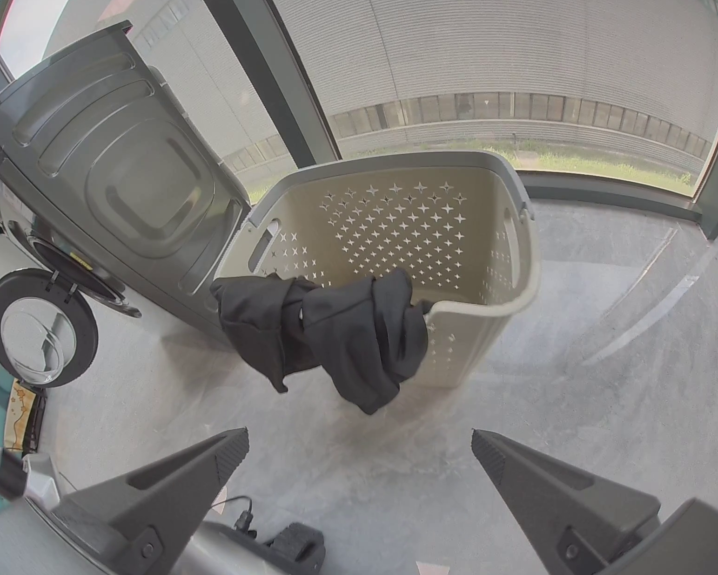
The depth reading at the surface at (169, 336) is 74.1 cm.
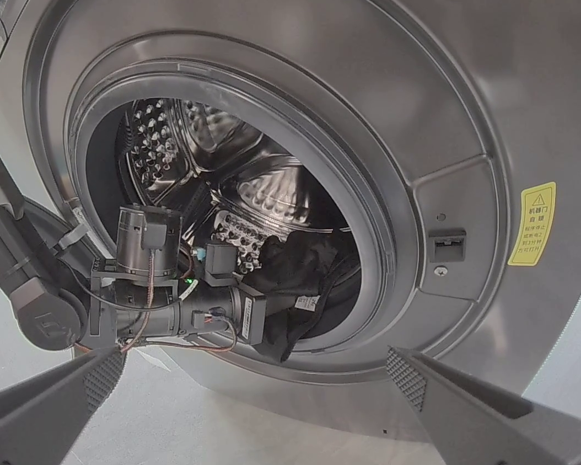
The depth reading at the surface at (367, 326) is 24.2 cm.
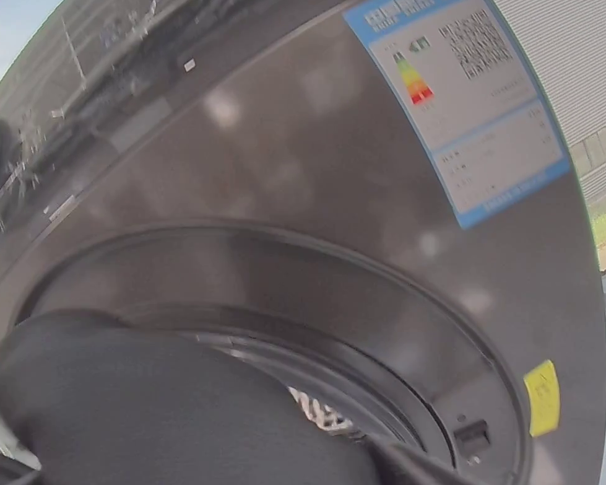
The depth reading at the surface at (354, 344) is 17.3 cm.
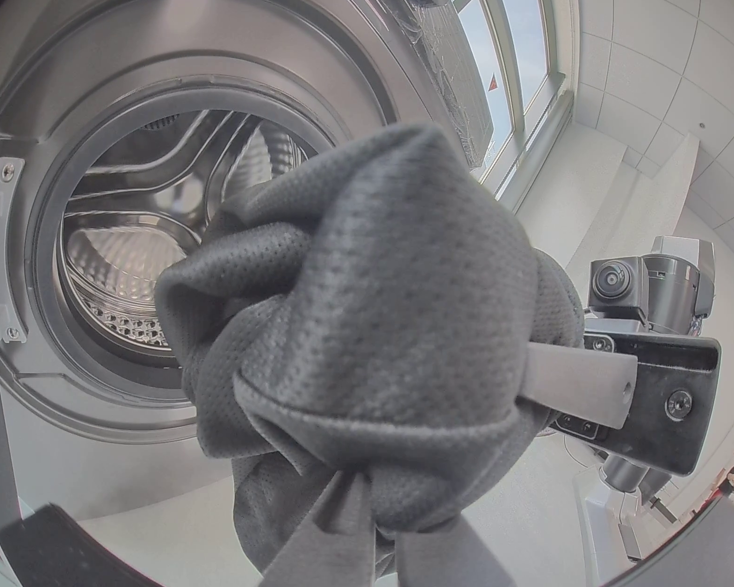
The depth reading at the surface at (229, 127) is 34.5 cm.
